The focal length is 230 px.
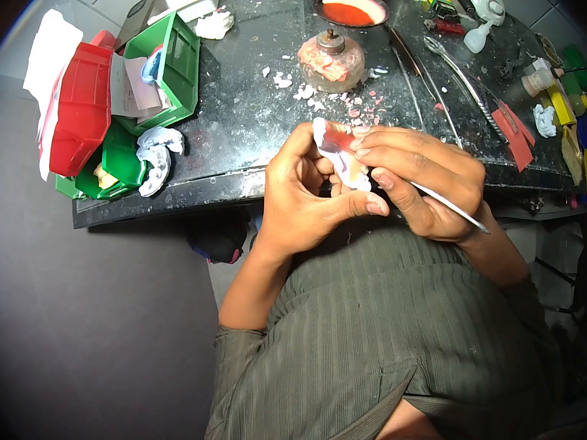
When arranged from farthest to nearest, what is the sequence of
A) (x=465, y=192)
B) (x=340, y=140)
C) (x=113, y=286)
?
(x=113, y=286) > (x=340, y=140) > (x=465, y=192)

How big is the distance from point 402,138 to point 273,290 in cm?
24.9

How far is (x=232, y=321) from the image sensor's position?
0.32 m

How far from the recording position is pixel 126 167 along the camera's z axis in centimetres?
25.0

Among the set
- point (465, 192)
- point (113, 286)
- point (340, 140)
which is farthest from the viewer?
point (113, 286)

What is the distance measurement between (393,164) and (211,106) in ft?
0.82

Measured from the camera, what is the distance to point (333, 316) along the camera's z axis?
0.23m

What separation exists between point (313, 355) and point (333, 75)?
11.26 inches

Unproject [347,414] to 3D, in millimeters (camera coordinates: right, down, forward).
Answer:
(46, 167, 137)

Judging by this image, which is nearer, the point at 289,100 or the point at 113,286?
the point at 289,100

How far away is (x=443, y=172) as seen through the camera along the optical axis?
12.6 cm

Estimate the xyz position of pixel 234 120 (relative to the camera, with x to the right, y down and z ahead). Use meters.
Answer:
(-0.076, -0.129, 0.265)

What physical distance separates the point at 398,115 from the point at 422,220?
152 mm

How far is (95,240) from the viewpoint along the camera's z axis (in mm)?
532

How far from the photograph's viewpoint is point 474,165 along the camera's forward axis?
0.404 ft

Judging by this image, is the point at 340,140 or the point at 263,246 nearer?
the point at 340,140

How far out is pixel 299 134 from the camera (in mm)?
187

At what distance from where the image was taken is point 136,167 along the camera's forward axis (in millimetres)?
270

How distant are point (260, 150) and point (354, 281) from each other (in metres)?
0.19

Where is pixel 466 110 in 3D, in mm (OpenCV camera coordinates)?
(238, -158, 217)

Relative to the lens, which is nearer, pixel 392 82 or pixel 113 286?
pixel 392 82

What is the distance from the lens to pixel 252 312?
1.006 ft

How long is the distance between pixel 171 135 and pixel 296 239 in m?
0.22
